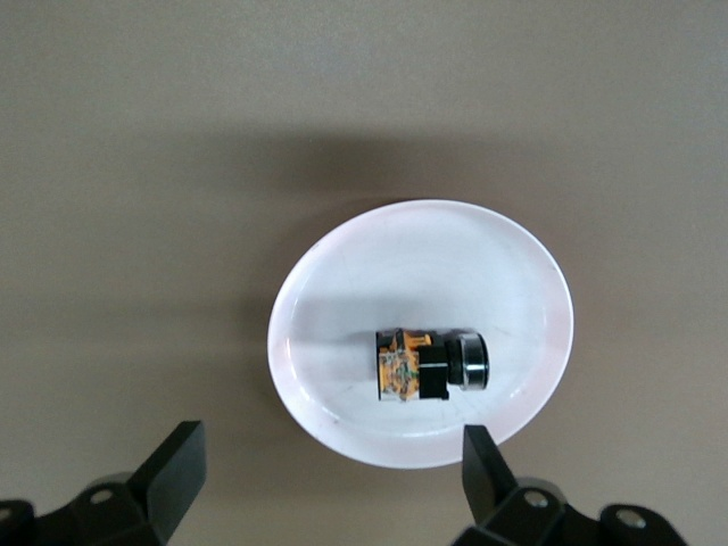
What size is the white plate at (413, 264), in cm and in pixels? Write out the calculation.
True size ≈ 18.2 cm
Edges: (269, 334), (571, 334)
Apparent size = 571 - 269 = 302 px
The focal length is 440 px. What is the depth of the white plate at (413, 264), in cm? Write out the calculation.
Depth = focal length · true size / apparent size = 440 · 18.2 / 302 = 26.5 cm
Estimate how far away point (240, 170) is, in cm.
24.2
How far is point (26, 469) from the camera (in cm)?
30.5
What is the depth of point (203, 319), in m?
0.272
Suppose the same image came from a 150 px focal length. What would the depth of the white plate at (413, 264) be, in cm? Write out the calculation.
Depth = focal length · true size / apparent size = 150 · 18.2 / 302 = 9.0 cm
